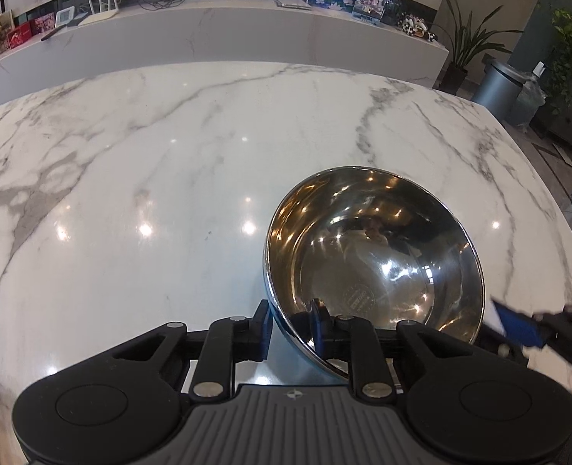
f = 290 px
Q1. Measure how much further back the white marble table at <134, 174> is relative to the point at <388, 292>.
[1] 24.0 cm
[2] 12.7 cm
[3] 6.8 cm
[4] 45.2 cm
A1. 3

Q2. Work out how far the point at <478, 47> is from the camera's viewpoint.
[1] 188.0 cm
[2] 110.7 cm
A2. 2

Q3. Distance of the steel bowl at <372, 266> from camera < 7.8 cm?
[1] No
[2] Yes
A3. 1

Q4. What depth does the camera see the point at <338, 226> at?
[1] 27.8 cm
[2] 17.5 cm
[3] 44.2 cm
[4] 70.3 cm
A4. 2

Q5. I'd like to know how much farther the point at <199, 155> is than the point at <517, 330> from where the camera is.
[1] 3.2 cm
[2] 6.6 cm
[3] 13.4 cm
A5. 3

